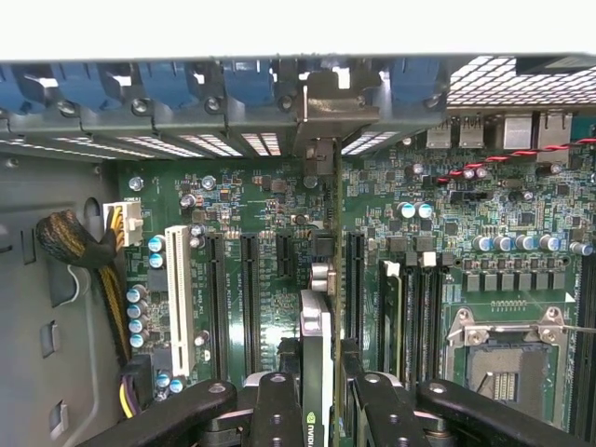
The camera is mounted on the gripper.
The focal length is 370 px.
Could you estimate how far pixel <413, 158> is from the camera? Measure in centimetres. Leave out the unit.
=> 21.3
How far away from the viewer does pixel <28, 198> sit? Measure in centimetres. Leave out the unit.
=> 14.9
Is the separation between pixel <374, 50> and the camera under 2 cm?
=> no
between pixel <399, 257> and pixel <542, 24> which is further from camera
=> pixel <399, 257>
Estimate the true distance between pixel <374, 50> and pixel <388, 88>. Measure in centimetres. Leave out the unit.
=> 4.4
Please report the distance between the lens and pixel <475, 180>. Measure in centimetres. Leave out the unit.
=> 21.3
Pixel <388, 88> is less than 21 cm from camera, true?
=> yes
